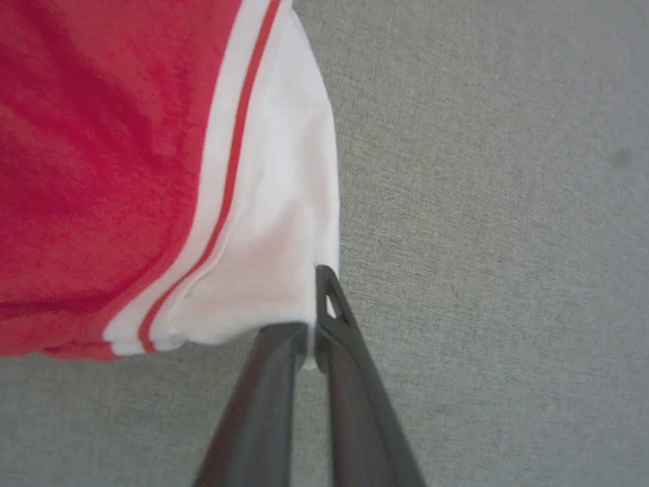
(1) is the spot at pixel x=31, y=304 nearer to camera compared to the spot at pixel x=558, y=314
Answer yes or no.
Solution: Yes.
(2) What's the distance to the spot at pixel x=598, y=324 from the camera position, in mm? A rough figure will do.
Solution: 193 millimetres.
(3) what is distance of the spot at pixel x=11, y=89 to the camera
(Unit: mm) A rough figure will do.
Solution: 107 millimetres.
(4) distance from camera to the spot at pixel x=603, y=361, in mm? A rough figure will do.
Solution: 192 millimetres.
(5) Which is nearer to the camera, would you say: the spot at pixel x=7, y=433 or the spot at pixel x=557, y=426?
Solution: The spot at pixel x=7, y=433.
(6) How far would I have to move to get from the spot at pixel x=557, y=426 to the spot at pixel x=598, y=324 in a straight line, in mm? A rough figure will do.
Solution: 61 millimetres.
